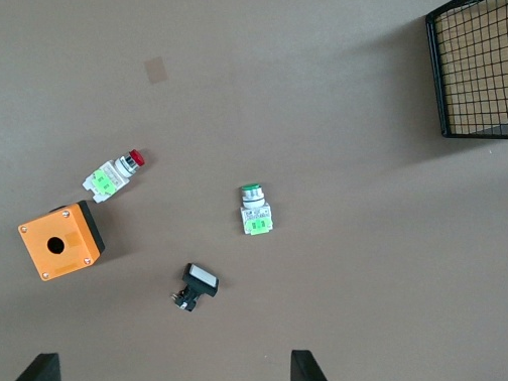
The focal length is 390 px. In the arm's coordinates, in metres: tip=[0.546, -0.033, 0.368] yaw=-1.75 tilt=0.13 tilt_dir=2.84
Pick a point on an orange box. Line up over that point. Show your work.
Orange box: pixel (60, 241)
Going straight down, the gripper lands at: (199, 198)
Gap right in the image ≈ -0.171 m
Gap up in the image ≈ -0.039 m
Image right, in the arm's axes = (cos(yaw), sin(yaw)) = (cos(-1.75), sin(-1.75)) = (-0.178, -0.984)
Image up, in the arm's axes = (-sin(yaw), cos(yaw)) = (0.984, -0.178)
Move = gap right · image right + gap up · image up = -0.171 · (-0.178, -0.984) + (-0.039) · (0.984, -0.178) = (-0.008, 0.175) m
Target = tip + move = (0.546, -0.033) + (-0.008, 0.175) = (0.538, 0.142) m
Length of the move = √((-0.008)² + 0.175²) = 0.175 m
Already lined up (within 0.02 m)? 0.175 ≥ 0.02, so no
